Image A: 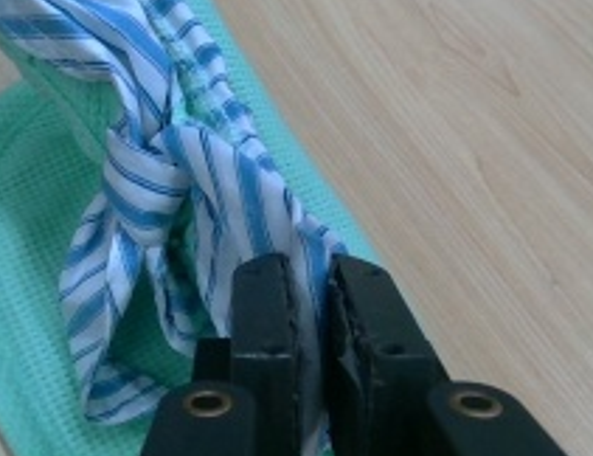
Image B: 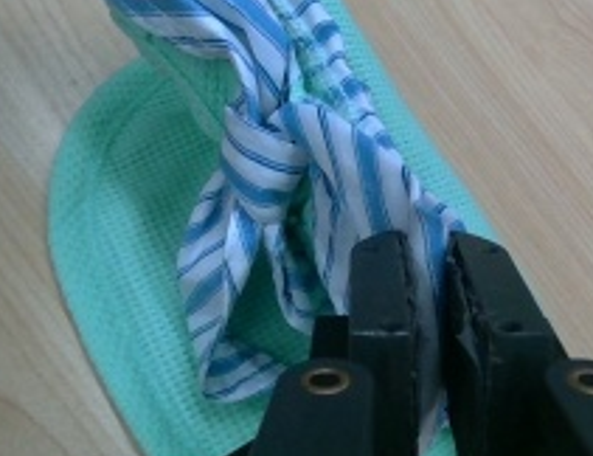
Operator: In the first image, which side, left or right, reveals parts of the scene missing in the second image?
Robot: right
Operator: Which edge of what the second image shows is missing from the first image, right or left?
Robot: left
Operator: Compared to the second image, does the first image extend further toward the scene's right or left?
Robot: right
